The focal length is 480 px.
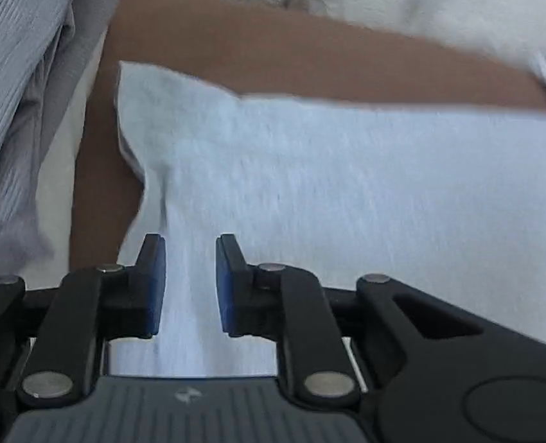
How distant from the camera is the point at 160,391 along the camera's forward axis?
0.064m

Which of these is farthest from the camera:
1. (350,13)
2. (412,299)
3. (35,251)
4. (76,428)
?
(350,13)

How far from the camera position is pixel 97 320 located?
84 millimetres

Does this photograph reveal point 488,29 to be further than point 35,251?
Yes

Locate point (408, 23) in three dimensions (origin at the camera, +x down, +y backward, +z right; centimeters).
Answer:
(-25.4, -58.1, 19.0)

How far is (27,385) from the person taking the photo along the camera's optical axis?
6.0 centimetres

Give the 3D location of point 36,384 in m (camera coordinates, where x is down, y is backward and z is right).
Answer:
(0.025, -0.061, -0.033)

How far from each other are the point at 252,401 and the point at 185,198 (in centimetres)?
21.5

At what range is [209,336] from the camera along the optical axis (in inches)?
8.95

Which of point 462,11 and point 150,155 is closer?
point 150,155

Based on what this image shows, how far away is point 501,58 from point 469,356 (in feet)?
2.259

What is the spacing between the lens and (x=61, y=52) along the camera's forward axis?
0.222m

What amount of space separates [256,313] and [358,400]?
0.043 metres

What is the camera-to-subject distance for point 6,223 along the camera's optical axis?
165mm

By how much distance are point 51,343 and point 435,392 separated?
61 mm

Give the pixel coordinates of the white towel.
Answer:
[404,187]

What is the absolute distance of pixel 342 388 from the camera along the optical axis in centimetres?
6.8

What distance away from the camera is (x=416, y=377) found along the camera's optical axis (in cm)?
7.0
